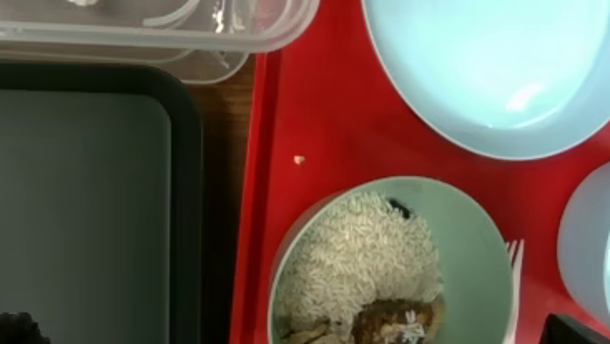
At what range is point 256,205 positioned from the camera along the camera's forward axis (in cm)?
25.9

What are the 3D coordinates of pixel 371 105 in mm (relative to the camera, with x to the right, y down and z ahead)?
(34, -34, 275)

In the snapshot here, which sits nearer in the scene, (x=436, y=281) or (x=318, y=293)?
(x=318, y=293)

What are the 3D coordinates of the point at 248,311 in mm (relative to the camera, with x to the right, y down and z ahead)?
(-28, 68, 264)

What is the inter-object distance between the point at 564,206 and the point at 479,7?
128mm

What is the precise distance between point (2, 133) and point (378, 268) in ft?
0.60

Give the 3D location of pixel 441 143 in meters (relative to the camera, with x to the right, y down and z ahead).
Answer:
(0.073, -0.015, 0.290)

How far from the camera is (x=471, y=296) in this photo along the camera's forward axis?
27.6cm

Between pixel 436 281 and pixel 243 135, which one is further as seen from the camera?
pixel 436 281

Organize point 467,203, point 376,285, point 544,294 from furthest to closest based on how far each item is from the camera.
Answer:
point 544,294
point 376,285
point 467,203

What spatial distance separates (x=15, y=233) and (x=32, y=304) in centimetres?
3.3

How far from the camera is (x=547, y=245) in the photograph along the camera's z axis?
320 millimetres

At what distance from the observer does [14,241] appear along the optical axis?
0.23 m

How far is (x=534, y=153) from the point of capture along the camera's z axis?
288 mm

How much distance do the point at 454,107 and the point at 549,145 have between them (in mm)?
56

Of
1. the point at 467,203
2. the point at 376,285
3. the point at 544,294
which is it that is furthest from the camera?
the point at 544,294

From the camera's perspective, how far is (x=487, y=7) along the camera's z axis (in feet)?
0.95

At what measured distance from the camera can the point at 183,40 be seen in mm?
147

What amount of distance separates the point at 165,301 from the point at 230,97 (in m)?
0.10

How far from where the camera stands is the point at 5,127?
0.22 meters

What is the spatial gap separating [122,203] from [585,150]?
10.33 inches

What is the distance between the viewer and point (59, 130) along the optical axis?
0.758ft
